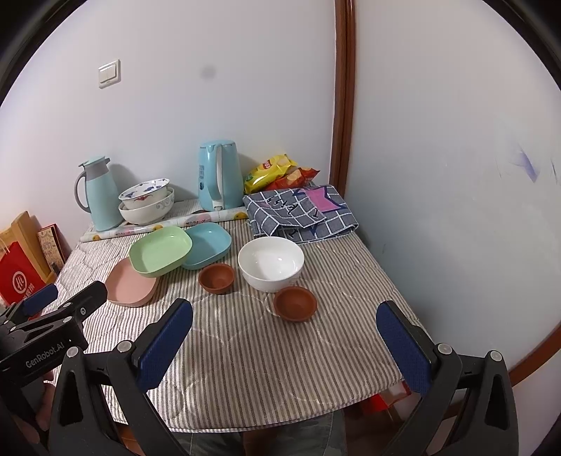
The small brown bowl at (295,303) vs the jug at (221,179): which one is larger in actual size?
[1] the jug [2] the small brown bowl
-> 1
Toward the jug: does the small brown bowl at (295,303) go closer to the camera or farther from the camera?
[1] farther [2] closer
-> 1
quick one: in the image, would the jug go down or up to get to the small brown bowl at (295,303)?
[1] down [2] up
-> 1
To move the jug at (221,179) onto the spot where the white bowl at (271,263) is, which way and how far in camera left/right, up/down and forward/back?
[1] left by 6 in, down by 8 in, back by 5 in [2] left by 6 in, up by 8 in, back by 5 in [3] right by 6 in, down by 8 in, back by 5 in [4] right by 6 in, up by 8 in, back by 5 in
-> 3
